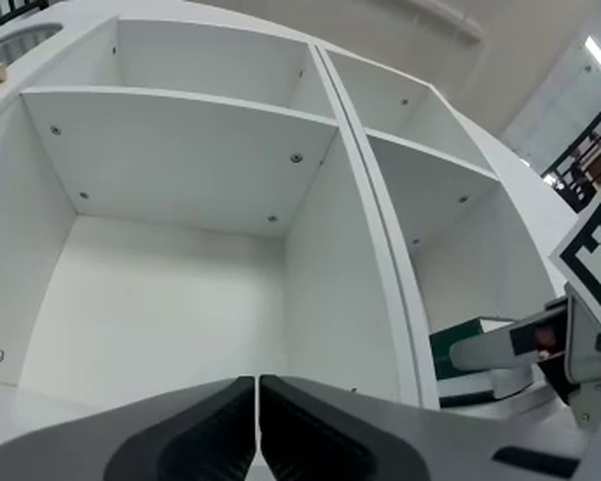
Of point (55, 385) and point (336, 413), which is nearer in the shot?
point (336, 413)

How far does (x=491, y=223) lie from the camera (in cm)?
38.7

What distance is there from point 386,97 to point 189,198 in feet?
1.594

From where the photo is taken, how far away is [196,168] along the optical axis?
324mm

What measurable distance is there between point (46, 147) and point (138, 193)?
150 mm

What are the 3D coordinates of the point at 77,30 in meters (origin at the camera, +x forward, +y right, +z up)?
(0.272, -0.345, 0.356)

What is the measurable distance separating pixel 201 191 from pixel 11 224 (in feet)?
0.850

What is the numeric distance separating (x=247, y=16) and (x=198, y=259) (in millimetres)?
1779

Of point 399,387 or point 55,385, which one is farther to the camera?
point 55,385

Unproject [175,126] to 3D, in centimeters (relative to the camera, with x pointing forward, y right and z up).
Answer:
(26.9, -14.0, 13.3)

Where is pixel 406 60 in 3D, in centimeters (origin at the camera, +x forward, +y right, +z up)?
(368.9, 173.8, 280.8)

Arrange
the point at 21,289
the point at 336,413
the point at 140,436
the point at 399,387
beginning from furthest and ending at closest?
the point at 21,289 > the point at 399,387 > the point at 336,413 > the point at 140,436

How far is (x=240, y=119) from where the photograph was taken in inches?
10.80

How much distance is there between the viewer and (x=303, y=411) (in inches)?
3.06

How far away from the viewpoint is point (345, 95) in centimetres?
35.3

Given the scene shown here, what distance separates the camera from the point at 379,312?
0.613 ft

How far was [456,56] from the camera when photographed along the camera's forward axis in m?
3.551

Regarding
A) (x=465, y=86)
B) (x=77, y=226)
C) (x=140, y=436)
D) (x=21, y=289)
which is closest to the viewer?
(x=140, y=436)

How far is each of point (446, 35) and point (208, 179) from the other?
486.1 centimetres

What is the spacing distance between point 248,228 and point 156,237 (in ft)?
0.524

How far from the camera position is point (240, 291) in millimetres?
403

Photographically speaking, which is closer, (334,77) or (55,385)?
(55,385)

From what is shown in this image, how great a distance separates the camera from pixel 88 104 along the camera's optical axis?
220mm
